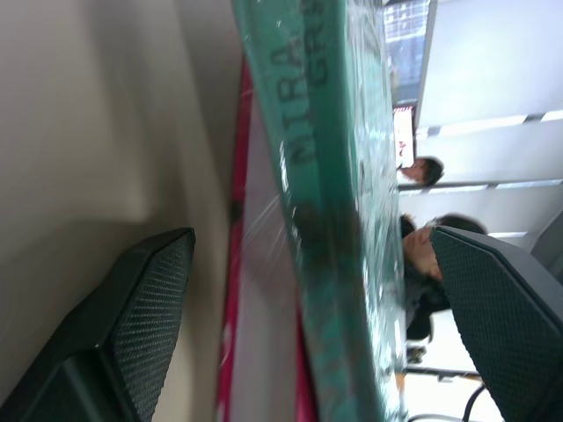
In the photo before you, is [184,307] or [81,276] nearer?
[81,276]

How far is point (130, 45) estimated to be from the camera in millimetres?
93

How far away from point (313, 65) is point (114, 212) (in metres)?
0.056

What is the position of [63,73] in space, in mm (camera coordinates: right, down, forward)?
(-47, -30, 74)

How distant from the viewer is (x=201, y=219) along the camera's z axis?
118mm

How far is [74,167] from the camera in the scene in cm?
7.3

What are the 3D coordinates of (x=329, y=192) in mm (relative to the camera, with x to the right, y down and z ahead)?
(11, -5, 80)

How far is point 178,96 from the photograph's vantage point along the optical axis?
111mm

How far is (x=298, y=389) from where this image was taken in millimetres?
102

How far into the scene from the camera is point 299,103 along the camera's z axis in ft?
0.243

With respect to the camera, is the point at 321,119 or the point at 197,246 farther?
the point at 197,246

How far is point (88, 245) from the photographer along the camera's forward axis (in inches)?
2.92

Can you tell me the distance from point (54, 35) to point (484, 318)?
11.2cm

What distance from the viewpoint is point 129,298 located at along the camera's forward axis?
0.208 feet

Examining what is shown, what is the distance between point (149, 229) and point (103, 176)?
1.9 cm

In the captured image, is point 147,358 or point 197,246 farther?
point 197,246

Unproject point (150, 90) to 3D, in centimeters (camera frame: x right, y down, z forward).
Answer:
(-3.7, -3.5, 9.8)

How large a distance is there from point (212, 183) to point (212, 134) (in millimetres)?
19

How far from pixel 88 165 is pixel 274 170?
1.63 inches

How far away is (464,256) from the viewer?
0.086 metres
